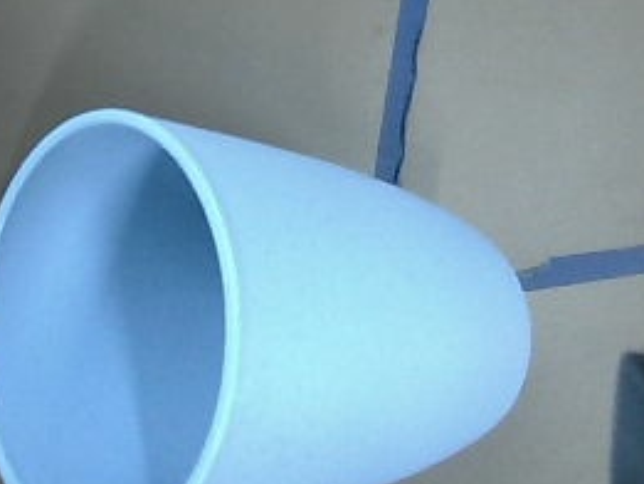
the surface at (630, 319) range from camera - 14 in
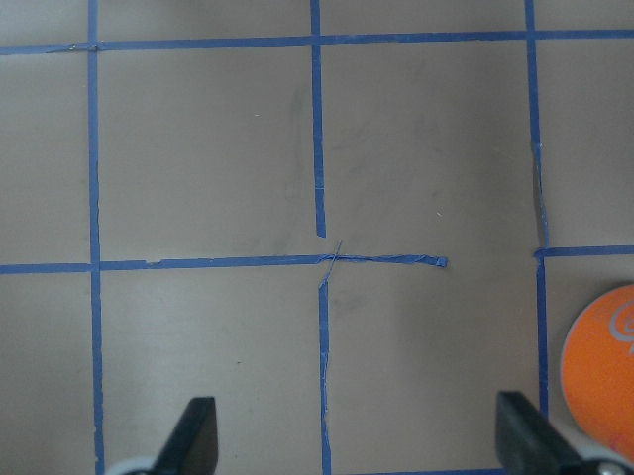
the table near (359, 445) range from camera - 20 in
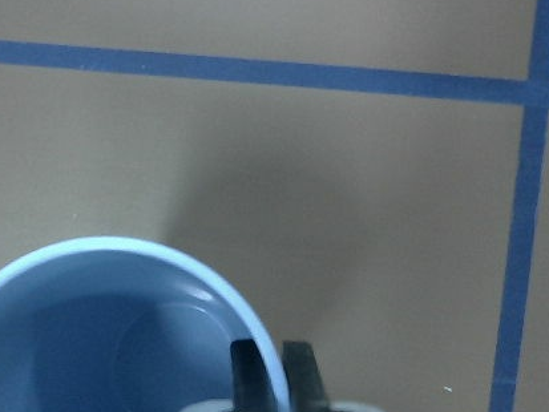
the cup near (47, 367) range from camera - 8 in
